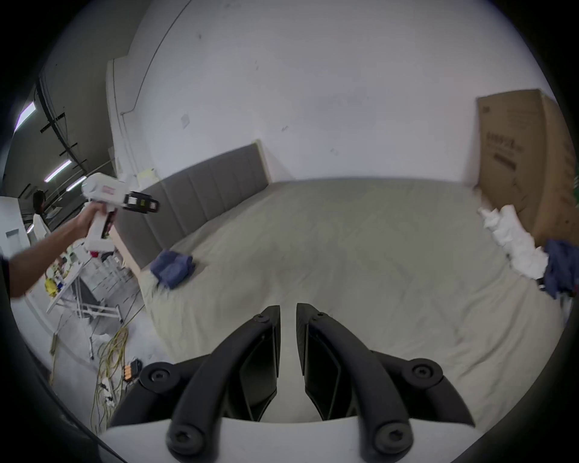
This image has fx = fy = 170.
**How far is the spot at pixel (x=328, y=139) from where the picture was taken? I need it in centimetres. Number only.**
97.1

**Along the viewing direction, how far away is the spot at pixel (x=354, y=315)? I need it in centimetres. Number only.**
29.0

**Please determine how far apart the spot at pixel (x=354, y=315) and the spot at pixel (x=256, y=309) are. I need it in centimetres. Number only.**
21.4

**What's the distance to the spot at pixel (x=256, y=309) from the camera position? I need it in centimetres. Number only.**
36.2

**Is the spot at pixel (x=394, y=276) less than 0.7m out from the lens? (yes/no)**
yes

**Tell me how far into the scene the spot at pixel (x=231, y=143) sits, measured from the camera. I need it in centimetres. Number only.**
142.2

